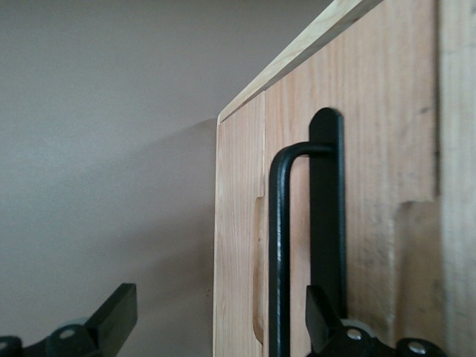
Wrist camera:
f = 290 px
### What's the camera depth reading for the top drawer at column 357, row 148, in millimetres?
135 millimeters

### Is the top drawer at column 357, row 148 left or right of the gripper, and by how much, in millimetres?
right: 67 millimeters

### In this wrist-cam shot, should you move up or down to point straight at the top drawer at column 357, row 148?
up

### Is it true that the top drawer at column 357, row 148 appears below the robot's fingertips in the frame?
no

